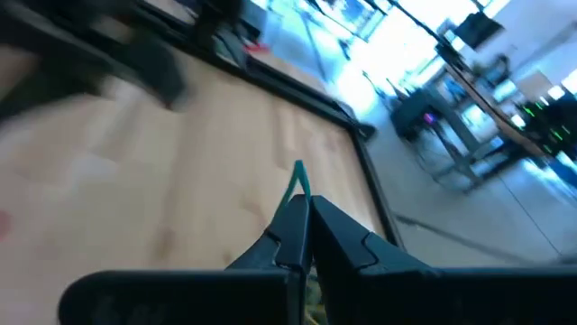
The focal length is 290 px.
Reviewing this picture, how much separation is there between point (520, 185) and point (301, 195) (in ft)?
16.987

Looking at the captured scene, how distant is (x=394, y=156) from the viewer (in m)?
3.007

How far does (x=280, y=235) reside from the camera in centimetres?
7.3

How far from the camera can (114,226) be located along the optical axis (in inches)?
10.53

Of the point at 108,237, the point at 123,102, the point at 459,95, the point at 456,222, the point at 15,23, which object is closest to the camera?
the point at 15,23

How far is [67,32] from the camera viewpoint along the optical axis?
17.4cm

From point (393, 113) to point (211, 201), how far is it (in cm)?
357.3

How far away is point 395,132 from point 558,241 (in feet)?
7.632

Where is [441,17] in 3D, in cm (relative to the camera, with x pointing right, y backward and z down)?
(199.6, -378.6, -185.6)

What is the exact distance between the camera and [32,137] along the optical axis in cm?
27.7

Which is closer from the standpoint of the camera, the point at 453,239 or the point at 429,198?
the point at 453,239

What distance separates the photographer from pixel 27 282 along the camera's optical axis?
8.29 inches

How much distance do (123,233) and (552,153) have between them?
4.175 m

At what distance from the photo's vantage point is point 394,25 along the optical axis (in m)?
4.187

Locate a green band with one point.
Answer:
[297, 183]

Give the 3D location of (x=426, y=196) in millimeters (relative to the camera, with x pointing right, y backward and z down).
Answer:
(1334, -2809, 337)

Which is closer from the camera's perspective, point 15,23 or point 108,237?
point 15,23

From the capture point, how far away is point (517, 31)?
350.9 cm
